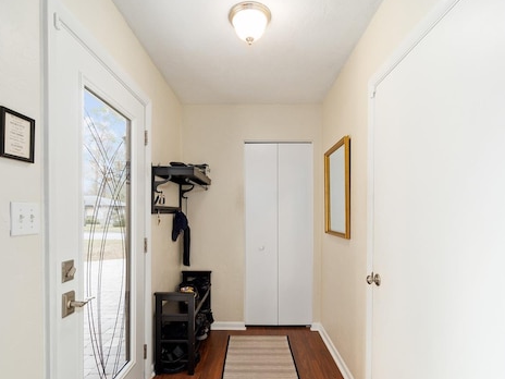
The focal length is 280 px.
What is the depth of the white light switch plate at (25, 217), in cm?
103.6
